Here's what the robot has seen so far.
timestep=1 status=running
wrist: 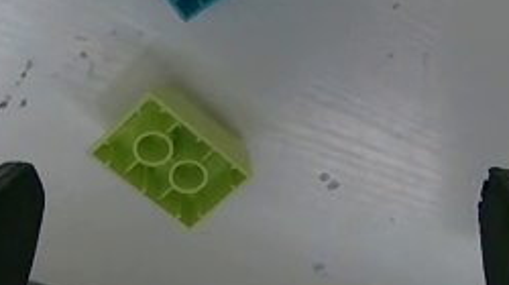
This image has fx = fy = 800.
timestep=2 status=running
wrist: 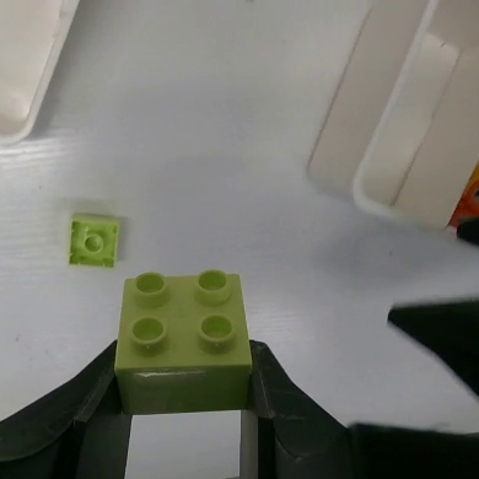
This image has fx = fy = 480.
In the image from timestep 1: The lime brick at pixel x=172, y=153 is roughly 1.8 inches across.
